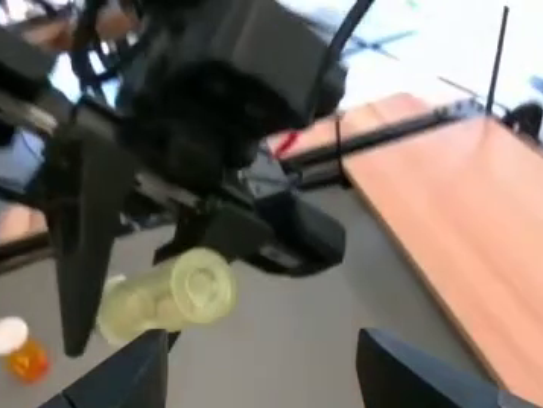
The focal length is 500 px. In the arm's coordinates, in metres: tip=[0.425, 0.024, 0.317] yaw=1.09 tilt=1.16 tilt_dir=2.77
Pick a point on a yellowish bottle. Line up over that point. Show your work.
Yellowish bottle: at (180, 296)
Going straight down, the gripper lands: below the picture
Gap right in the picture ≈ -0.032 m
Gap up in the picture ≈ 0.042 m
Picture right, in the arm's axes = (cos(yaw), sin(yaw)) = (cos(1.09), sin(1.09)) = (0.462, 0.887)
Picture up, in the arm's axes = (-sin(yaw), cos(yaw)) = (-0.887, 0.462)
Move = gap right * picture right + gap up * picture up = -0.032 * (0.462, 0.887) + 0.042 * (-0.887, 0.462) = (-0.052, -0.009) m
New position = tip + move = (0.425, 0.024) + (-0.052, -0.009) = (0.373, 0.015) m
Distance to move = sqrt((-0.052)^2 + (-0.009)^2) = 0.053 m
Lined up already (within 0.02 m)? 0.053 >= 0.02, so no
